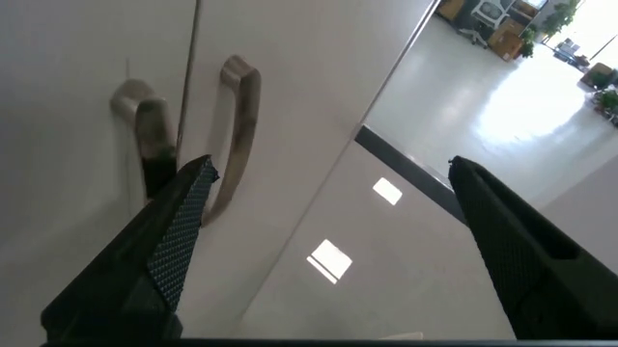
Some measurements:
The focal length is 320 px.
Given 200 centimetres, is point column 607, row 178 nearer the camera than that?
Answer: yep
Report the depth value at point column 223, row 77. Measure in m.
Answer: around 0.142 metres
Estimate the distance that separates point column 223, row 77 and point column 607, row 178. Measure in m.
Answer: around 1.463 metres
